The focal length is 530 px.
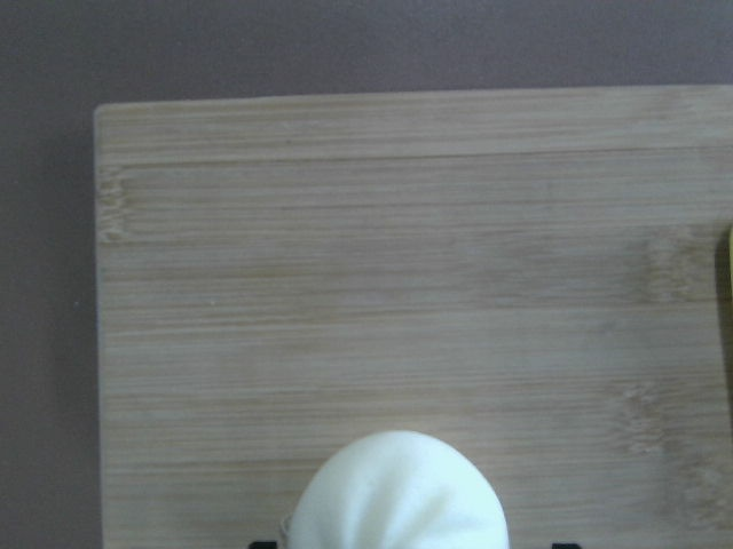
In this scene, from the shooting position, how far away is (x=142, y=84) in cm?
17.4

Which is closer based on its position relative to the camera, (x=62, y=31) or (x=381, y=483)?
(x=381, y=483)

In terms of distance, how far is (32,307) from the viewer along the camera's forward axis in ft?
0.57

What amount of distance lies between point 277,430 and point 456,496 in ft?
0.19

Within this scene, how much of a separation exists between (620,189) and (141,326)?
0.15 meters

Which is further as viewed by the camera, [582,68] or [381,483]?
[582,68]

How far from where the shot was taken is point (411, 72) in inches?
6.89

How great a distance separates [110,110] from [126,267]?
4.8 centimetres

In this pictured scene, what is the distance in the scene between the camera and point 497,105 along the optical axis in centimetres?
16.0

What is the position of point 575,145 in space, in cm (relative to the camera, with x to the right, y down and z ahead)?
(6.2, -3.8, 15.9)

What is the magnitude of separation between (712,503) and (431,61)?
0.16 metres

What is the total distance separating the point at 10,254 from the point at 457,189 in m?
0.15

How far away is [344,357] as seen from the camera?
6.18 inches

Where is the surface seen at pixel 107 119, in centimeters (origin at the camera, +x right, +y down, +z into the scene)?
(-7.8, -4.6, 15.9)

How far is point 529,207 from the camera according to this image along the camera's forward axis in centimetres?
15.9

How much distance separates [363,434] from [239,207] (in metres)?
0.08

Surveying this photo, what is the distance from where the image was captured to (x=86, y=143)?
6.83 inches

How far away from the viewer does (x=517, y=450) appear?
0.516 feet

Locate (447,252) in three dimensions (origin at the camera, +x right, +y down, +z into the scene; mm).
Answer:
(24, -6, 158)

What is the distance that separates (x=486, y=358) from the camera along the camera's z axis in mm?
158

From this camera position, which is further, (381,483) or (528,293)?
(528,293)
